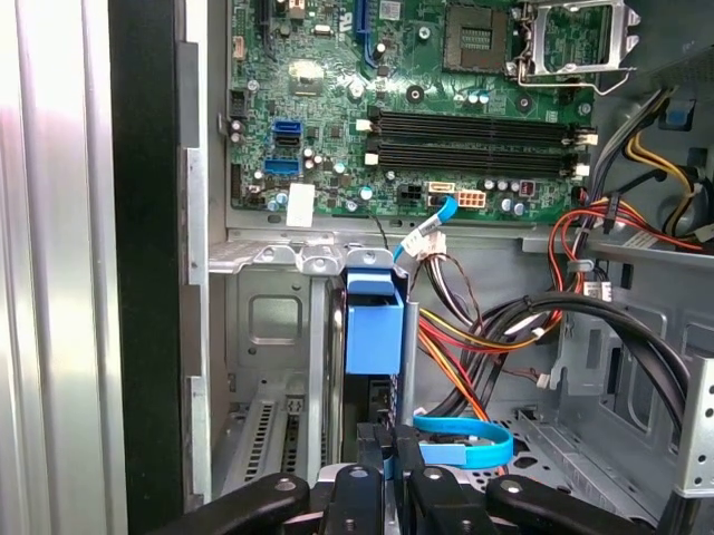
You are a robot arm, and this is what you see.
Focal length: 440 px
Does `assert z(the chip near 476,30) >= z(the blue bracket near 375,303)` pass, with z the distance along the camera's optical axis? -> Yes.
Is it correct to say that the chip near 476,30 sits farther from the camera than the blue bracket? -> Yes.
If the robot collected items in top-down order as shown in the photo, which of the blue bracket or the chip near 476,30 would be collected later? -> The blue bracket.
